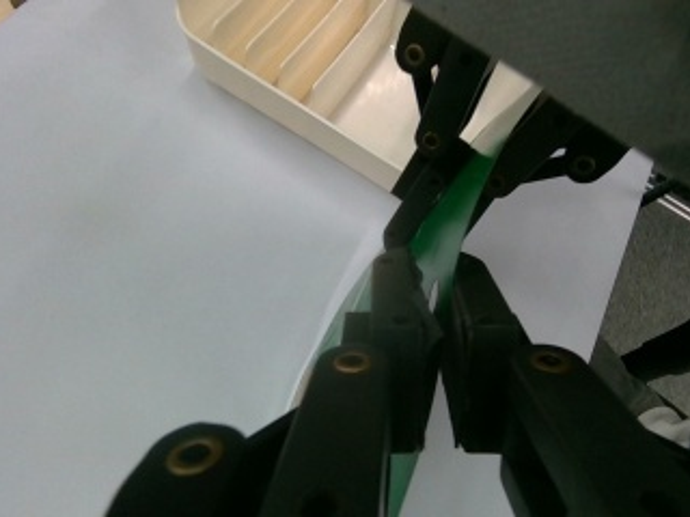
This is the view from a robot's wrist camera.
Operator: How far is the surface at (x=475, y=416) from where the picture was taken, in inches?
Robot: 3.1
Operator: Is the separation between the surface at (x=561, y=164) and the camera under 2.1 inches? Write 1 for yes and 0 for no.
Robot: 0
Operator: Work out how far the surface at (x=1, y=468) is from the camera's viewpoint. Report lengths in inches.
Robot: 10.3
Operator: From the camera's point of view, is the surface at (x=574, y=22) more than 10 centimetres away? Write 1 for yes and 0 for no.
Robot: 0
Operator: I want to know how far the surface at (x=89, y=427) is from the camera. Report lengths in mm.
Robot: 275
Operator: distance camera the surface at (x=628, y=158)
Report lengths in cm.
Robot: 42.1
